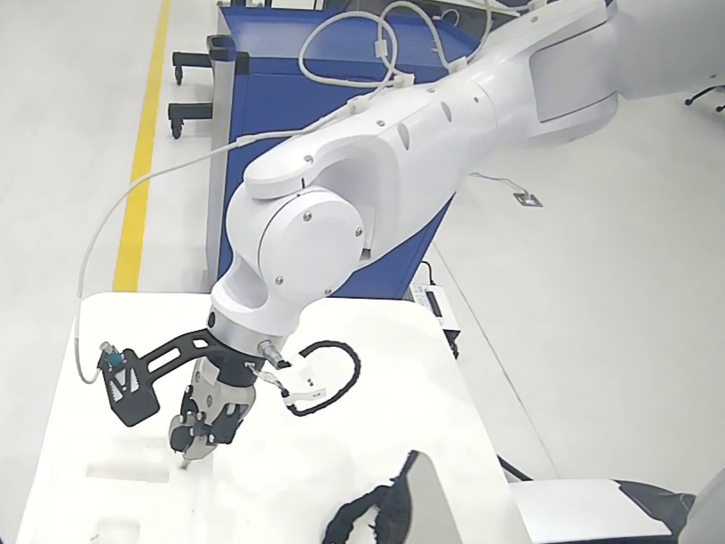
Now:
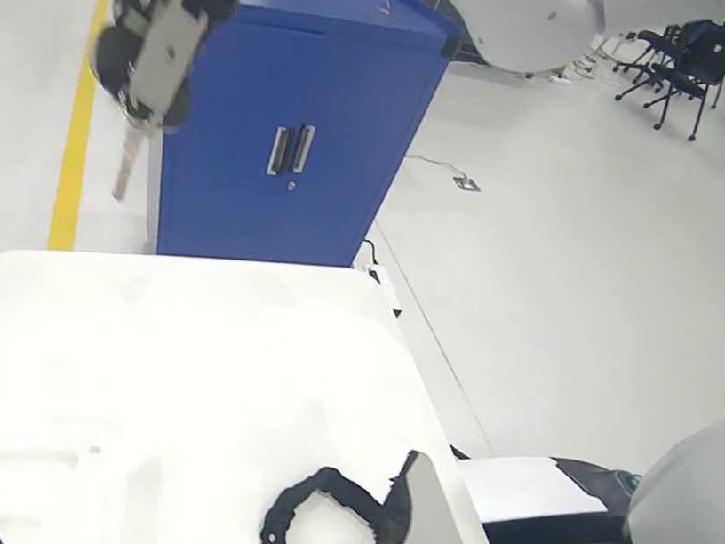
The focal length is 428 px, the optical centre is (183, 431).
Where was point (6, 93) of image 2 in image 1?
[74, 136]
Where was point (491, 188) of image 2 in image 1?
[554, 203]
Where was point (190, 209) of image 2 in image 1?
hidden
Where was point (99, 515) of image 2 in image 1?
[184, 522]
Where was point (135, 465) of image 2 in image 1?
[211, 481]
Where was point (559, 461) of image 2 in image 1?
[622, 484]
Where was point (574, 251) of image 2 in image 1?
[644, 264]
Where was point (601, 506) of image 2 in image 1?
[665, 529]
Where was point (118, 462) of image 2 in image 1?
[199, 478]
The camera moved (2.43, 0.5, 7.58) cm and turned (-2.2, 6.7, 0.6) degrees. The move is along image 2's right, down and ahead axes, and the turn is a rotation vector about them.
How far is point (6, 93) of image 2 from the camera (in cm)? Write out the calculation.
In image 1: (74, 136)
Lens distortion: too large to triangulate
Depth ≈ 219.4 cm
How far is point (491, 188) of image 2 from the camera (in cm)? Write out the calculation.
In image 1: (554, 203)
Lens distortion: too large to triangulate
Depth ≈ 226.6 cm
